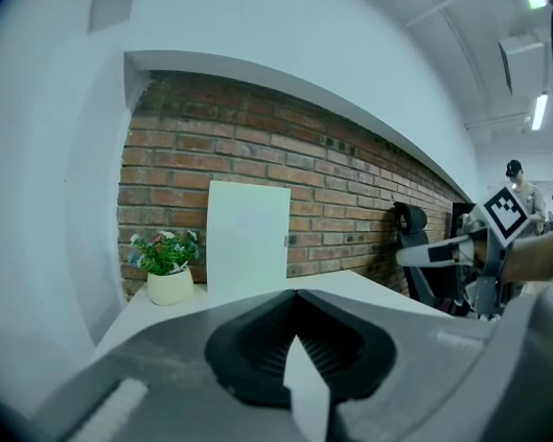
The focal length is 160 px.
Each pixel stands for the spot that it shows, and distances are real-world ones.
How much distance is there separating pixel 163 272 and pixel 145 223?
0.570ft

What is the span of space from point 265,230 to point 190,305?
0.290 meters

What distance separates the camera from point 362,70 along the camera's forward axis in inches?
17.02

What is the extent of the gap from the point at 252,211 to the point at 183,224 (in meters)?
0.217

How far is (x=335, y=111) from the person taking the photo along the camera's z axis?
51.1 cm

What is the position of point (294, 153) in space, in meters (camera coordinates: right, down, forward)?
(0.063, -0.250, 0.543)

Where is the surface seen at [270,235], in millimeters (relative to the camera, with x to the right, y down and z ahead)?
(-19, 44, 476)

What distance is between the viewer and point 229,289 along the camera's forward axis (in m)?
0.453

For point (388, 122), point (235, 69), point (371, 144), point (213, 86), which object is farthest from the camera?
point (371, 144)

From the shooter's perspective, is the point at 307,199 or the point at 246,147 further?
the point at 307,199

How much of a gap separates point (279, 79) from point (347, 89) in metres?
0.249

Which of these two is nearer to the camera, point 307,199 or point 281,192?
point 281,192

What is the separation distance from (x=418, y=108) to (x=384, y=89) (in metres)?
0.404

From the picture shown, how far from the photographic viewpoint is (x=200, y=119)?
16.81 inches

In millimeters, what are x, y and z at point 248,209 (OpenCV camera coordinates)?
(-80, -32, 445)

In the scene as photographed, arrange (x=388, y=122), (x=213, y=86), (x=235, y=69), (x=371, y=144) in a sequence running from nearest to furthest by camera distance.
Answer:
(x=235, y=69), (x=213, y=86), (x=388, y=122), (x=371, y=144)

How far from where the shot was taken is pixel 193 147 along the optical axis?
434mm

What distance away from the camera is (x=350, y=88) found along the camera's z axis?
42.1 cm

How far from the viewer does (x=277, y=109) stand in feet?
1.646

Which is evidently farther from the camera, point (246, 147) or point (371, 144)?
point (371, 144)

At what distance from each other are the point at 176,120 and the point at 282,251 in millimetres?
541

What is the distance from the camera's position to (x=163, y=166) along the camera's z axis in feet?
1.347

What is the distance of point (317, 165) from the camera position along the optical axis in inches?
22.81
